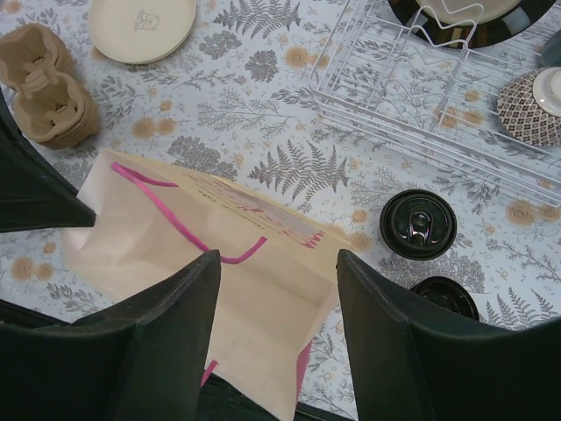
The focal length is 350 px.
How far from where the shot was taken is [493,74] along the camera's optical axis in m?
0.545

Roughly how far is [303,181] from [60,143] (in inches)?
15.35

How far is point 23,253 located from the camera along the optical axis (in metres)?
0.567

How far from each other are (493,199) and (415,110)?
0.180 meters

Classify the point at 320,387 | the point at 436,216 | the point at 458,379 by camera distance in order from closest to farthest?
1. the point at 458,379
2. the point at 436,216
3. the point at 320,387

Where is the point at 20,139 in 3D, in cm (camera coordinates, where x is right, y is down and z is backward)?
(-18.9, -5.4, -24.7)

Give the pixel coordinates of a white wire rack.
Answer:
(421,79)

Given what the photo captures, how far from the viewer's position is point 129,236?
272 millimetres

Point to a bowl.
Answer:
(536, 96)

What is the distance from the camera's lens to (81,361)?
49 millimetres

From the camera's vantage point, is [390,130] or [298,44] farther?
[298,44]

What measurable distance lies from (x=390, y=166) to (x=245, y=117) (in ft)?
0.811

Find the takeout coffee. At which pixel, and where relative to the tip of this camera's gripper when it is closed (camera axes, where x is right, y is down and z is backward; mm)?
[418,224], offset (165, -6, -260)

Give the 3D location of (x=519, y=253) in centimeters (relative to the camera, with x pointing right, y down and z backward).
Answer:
(34.5, 5.6, -49.2)

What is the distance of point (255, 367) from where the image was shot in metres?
0.241

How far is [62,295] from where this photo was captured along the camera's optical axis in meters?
0.546

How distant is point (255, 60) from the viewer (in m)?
0.592

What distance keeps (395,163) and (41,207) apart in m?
0.460

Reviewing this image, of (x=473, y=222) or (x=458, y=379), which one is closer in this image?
(x=458, y=379)

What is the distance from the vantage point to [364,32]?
582 millimetres
